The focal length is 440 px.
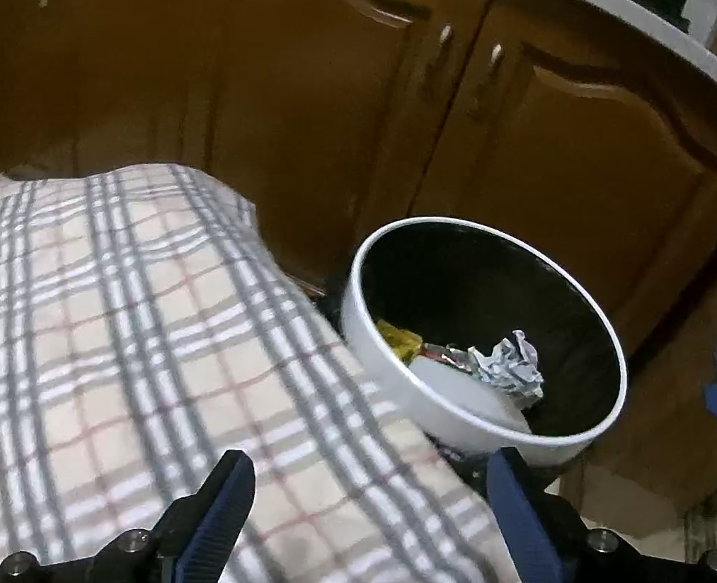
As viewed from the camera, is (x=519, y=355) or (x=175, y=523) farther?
(x=519, y=355)

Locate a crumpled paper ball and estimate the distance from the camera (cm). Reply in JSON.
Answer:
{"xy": [512, 367], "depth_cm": 32.2}

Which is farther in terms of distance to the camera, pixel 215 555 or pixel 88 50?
pixel 88 50

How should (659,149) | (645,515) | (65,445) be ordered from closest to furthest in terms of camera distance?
1. (65,445)
2. (659,149)
3. (645,515)

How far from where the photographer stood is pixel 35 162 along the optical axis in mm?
966

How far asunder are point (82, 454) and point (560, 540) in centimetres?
18.6

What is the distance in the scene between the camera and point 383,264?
30.8 cm

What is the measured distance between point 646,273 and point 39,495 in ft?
2.413

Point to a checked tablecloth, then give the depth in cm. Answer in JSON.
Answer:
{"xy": [70, 374], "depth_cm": 18.5}

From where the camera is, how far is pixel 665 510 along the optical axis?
76.1 cm

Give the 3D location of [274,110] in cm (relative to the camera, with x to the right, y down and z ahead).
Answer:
(-13.5, -29.7, 66.6)

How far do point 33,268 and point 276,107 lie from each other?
0.520m

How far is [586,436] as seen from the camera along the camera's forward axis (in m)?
0.204

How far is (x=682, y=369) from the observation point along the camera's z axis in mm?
594

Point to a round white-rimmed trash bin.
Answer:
(589, 431)

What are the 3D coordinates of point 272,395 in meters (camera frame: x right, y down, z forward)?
(-0.043, 0.051, 0.209)

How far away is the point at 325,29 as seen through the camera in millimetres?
561

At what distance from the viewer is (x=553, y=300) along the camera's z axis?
0.336 metres

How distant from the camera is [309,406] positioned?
20.7 centimetres

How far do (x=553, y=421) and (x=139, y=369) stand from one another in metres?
0.290
